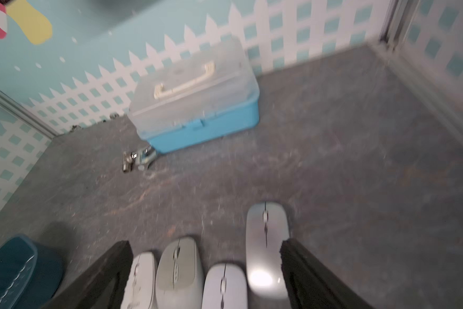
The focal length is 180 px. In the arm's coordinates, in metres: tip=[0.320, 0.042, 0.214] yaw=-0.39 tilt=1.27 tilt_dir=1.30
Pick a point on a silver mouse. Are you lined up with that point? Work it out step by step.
Silver mouse: pixel (266, 247)
Going straight down, the gripper lands at: (258, 308)
Error right in the image ≈ 0.025 m
Error up in the image ≈ 0.054 m
Image right, in the arm's axes = (cos(yaw), sin(yaw)) = (cos(-0.39), sin(-0.39)) = (0.925, -0.380)
Image up, in the arm's axes = (-sin(yaw), cos(yaw)) = (0.380, 0.925)
Move = error right × image right + error up × image up = 0.025 × (0.925, -0.380) + 0.054 × (0.380, 0.925) = (0.044, 0.040) m
Target = tip + move = (0.320, 0.042) + (0.044, 0.040) = (0.364, 0.082) m
Distance to move = √(0.044² + 0.040²) = 0.059 m
Lined up (within 0.02 m)? 0.059 ≥ 0.02, so no
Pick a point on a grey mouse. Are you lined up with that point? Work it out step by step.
Grey mouse: pixel (178, 272)
Going straight down, the gripper lands at: (258, 308)
Error right in the image ≈ -0.096 m
Error up in the image ≈ 0.034 m
Image right, in the arm's axes = (cos(yaw), sin(yaw)) = (cos(-0.39), sin(-0.39)) = (0.925, -0.380)
Image up, in the arm's axes = (-sin(yaw), cos(yaw)) = (0.380, 0.925)
Move = error right × image right + error up × image up = -0.096 × (0.925, -0.380) + 0.034 × (0.380, 0.925) = (-0.076, 0.068) m
Target = tip + move = (0.320, 0.042) + (-0.076, 0.068) = (0.244, 0.110) m
Distance to move = √((-0.076)² + 0.068²) = 0.102 m
Lined up (within 0.02 m)? 0.102 ≥ 0.02, so no
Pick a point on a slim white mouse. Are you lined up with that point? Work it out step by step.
Slim white mouse: pixel (223, 291)
Going straight down, the gripper lands at: (258, 308)
Error right in the image ≈ -0.037 m
Error up in the image ≈ 0.014 m
Image right, in the arm's axes = (cos(yaw), sin(yaw)) = (cos(-0.39), sin(-0.39)) = (0.925, -0.380)
Image up, in the arm's axes = (-sin(yaw), cos(yaw)) = (0.380, 0.925)
Move = error right × image right + error up × image up = -0.037 × (0.925, -0.380) + 0.014 × (0.380, 0.925) = (-0.029, 0.027) m
Target = tip + move = (0.320, 0.042) + (-0.029, 0.027) = (0.291, 0.069) m
Distance to move = √((-0.029)² + 0.027²) = 0.040 m
Lined up (within 0.02 m)? 0.040 ≥ 0.02, so no
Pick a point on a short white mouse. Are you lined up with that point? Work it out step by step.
Short white mouse: pixel (139, 282)
Going straight down, the gripper lands at: (258, 308)
Error right in the image ≈ -0.163 m
Error up in the image ≈ 0.027 m
Image right, in the arm's axes = (cos(yaw), sin(yaw)) = (cos(-0.39), sin(-0.39)) = (0.925, -0.380)
Image up, in the arm's axes = (-sin(yaw), cos(yaw)) = (0.380, 0.925)
Move = error right × image right + error up × image up = -0.163 × (0.925, -0.380) + 0.027 × (0.380, 0.925) = (-0.141, 0.087) m
Target = tip + move = (0.320, 0.042) + (-0.141, 0.087) = (0.179, 0.129) m
Distance to move = √((-0.141)² + 0.087²) = 0.166 m
Lined up (within 0.02 m)? 0.166 ≥ 0.02, so no
